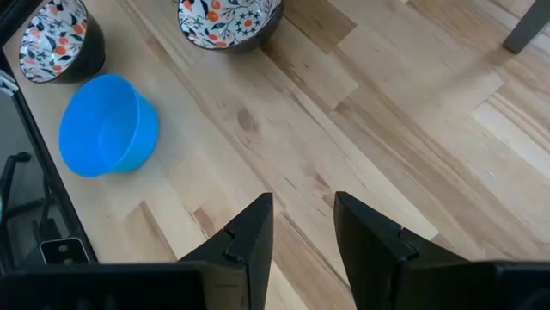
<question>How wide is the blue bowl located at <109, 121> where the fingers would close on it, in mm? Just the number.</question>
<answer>120</answer>
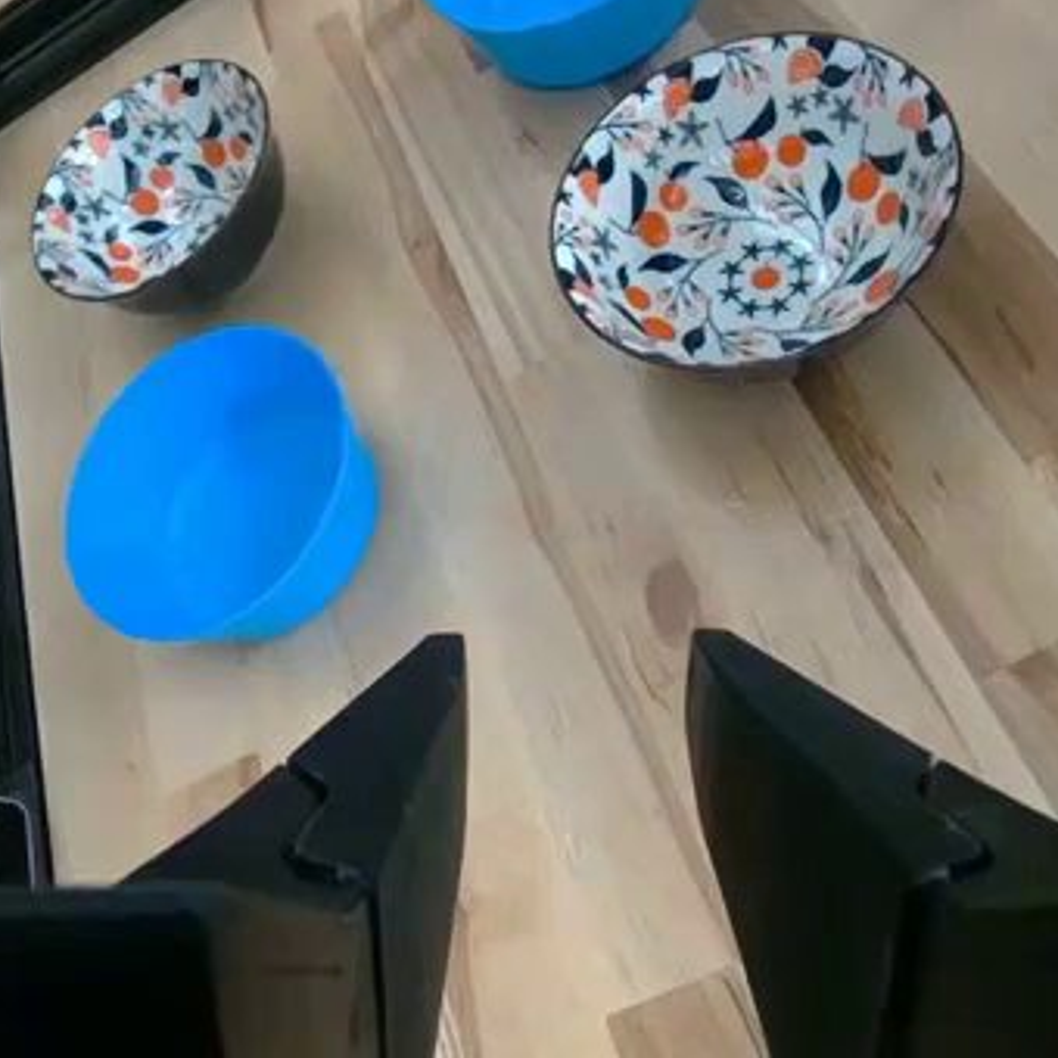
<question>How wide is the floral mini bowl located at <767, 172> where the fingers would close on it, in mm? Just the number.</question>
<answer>120</answer>
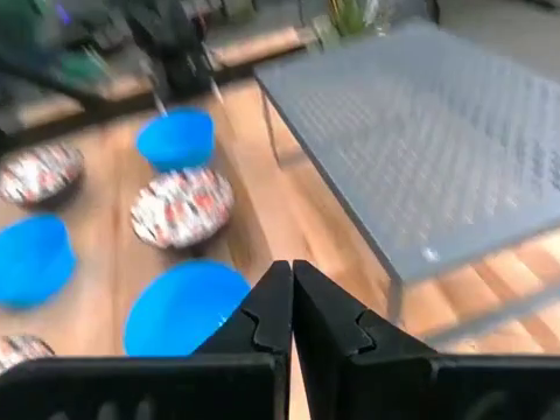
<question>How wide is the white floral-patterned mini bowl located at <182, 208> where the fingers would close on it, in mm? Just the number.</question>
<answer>119</answer>
